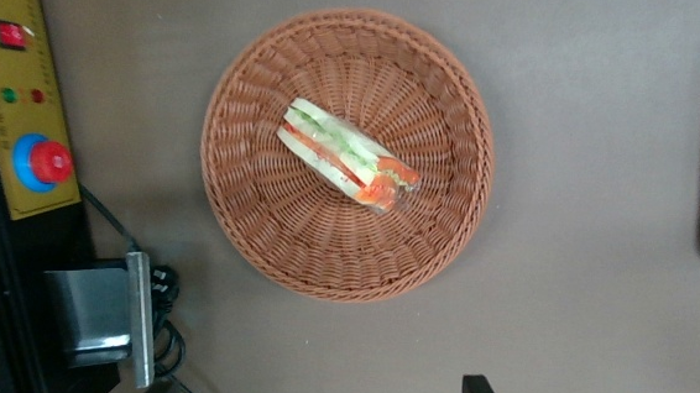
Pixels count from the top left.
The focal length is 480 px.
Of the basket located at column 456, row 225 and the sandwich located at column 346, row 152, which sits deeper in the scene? The basket.
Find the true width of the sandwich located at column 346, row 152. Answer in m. About 0.052 m.
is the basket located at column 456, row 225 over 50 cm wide No.
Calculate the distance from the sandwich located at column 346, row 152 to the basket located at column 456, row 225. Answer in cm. About 14.6 cm.
